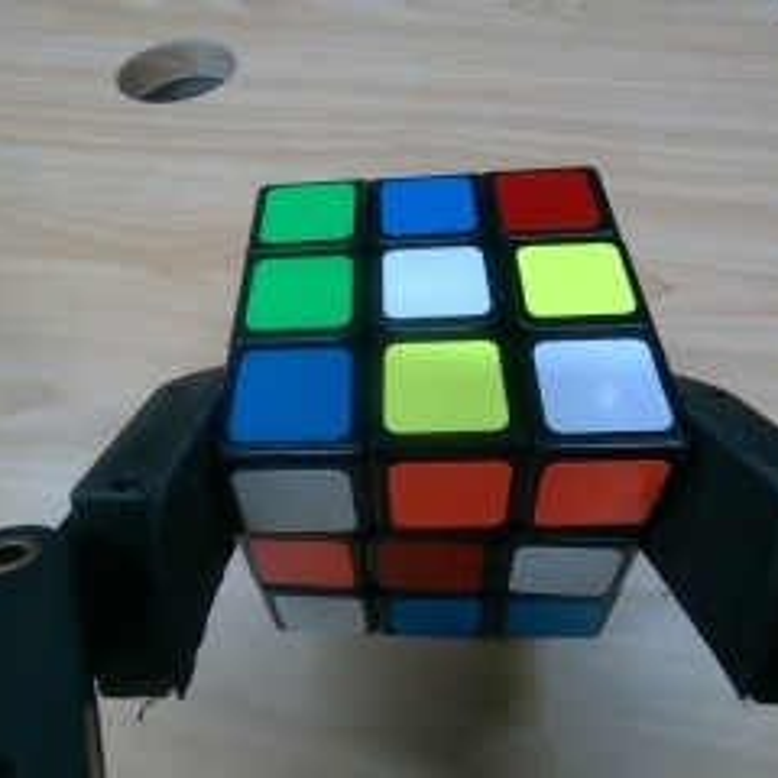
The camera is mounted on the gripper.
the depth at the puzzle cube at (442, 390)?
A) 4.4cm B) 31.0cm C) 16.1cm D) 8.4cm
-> D
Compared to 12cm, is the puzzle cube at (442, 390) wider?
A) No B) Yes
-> A
